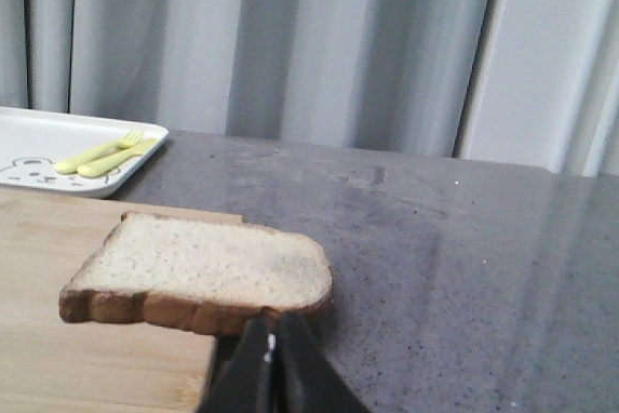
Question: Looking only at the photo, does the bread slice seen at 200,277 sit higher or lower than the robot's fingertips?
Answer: Higher

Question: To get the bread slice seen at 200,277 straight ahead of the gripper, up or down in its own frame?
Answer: down

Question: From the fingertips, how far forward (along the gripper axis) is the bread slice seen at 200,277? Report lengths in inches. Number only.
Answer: 6.3

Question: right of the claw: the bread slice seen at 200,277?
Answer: No

